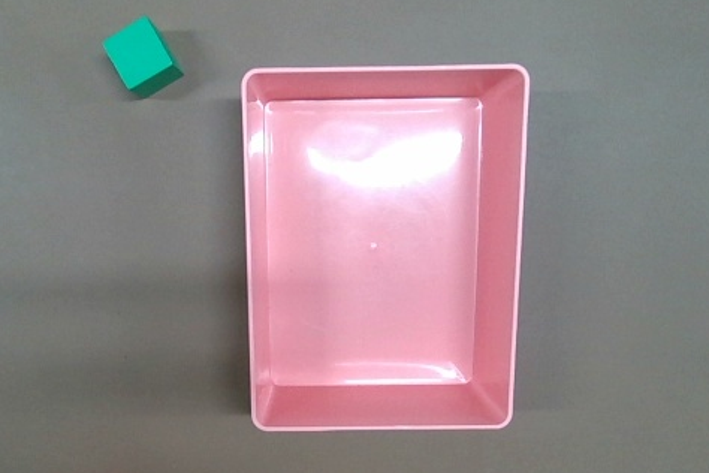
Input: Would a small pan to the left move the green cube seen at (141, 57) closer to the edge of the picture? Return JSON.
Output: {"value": "no"}
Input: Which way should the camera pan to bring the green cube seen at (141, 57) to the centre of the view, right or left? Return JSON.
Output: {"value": "left"}
